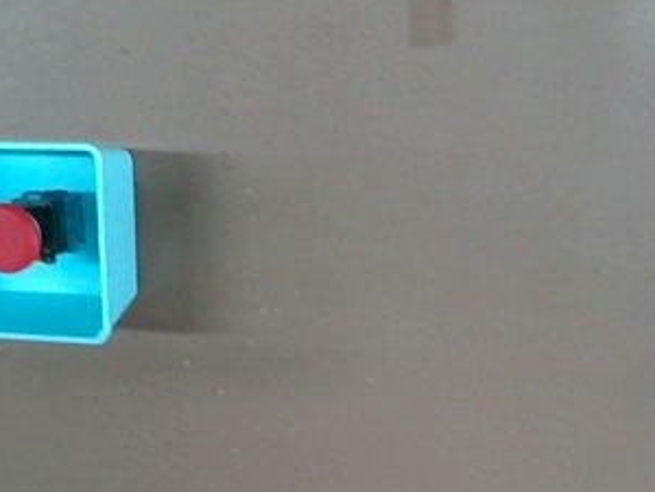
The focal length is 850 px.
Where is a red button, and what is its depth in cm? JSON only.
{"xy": [5, 235], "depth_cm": 44.7}
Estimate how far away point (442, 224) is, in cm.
49.1
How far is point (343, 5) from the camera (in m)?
0.47
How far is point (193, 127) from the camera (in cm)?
49.7
